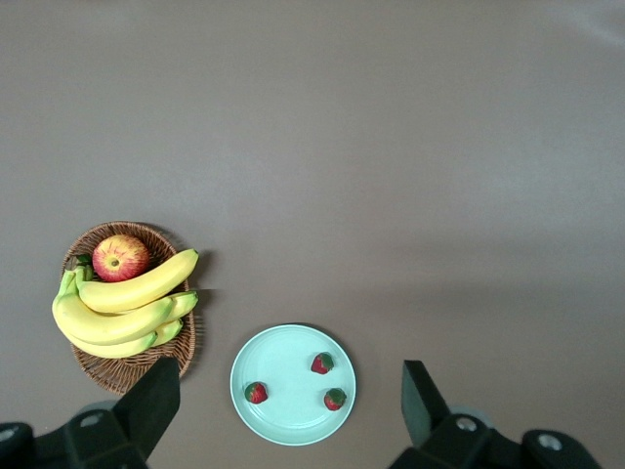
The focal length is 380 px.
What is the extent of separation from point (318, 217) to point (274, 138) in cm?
14.1

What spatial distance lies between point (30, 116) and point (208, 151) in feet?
0.971

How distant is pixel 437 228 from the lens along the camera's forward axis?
59.0 cm

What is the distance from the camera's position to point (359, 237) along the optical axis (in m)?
0.597

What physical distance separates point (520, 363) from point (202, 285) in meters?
0.524

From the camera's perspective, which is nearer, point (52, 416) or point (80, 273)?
point (80, 273)

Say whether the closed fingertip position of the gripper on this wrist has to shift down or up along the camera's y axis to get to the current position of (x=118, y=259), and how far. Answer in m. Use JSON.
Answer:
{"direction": "up", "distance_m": 0.032}

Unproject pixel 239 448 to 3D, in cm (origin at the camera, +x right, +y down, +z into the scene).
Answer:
(-12.8, 35.4, 63.3)

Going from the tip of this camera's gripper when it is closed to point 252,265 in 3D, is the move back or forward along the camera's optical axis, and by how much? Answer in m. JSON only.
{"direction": "forward", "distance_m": 0.443}

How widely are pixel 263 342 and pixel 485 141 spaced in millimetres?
469

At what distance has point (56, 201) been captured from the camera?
61.3cm

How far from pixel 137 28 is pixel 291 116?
27.9cm

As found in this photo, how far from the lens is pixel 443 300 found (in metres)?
0.598

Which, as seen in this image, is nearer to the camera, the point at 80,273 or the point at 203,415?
the point at 80,273

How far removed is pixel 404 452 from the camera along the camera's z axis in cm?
8.6

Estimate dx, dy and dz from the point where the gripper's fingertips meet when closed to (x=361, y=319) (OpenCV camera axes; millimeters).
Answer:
(84, 66, 442)

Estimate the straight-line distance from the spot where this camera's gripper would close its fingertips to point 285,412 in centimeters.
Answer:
50.6

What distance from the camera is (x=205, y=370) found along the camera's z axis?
62.4cm

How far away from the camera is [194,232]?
0.607 metres

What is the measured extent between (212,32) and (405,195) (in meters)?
0.392

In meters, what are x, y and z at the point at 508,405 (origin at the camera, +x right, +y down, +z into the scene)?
(0.311, 0.270, 0.605)

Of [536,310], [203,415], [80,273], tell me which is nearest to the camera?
[80,273]

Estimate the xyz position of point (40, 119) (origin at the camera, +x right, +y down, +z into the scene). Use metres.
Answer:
(-0.443, -0.192, 0.604)

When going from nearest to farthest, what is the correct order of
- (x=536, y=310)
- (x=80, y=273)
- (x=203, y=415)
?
(x=80, y=273) → (x=536, y=310) → (x=203, y=415)

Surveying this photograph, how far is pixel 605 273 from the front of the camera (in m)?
0.583

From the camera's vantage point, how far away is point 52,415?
2.112 ft
